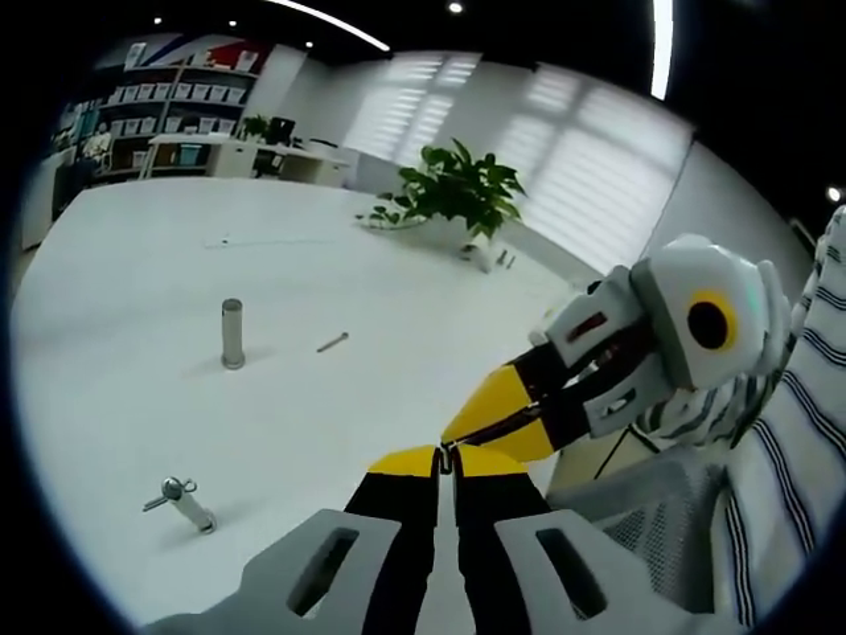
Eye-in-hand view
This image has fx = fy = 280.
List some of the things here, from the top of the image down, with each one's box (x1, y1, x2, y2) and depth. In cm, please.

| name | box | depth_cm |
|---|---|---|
| green potted plant | [242, 115, 270, 140] | 191.2 |
| white window blind | [523, 128, 674, 274] | 191.3 |
| white desk | [139, 134, 349, 187] | 165.4 |
| green potted plant | [367, 139, 525, 251] | 77.8 |

